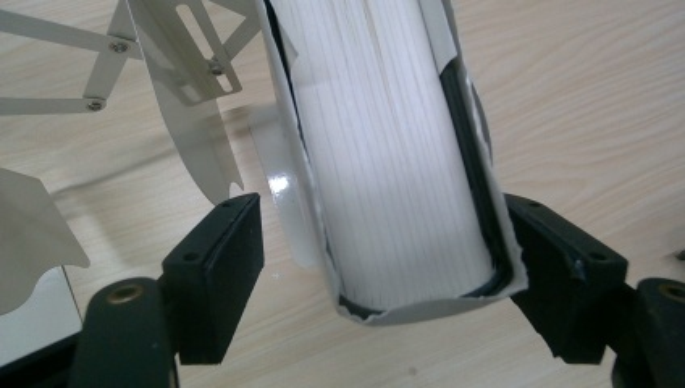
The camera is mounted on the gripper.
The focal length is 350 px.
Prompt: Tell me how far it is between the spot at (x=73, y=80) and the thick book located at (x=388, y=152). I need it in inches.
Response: 12.5in

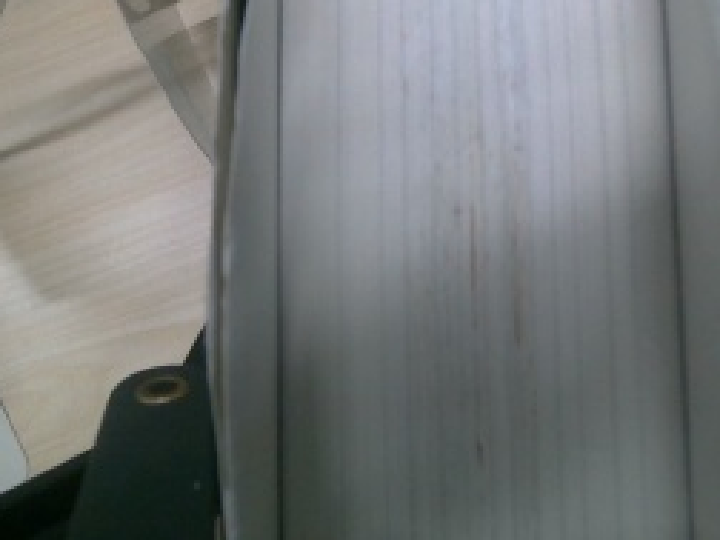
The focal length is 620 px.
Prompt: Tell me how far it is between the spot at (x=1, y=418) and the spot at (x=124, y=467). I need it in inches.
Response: 10.4in

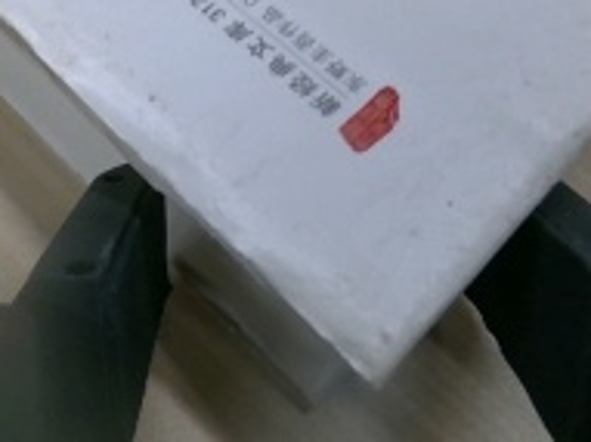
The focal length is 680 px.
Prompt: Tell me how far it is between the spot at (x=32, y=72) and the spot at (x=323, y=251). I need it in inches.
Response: 3.4in

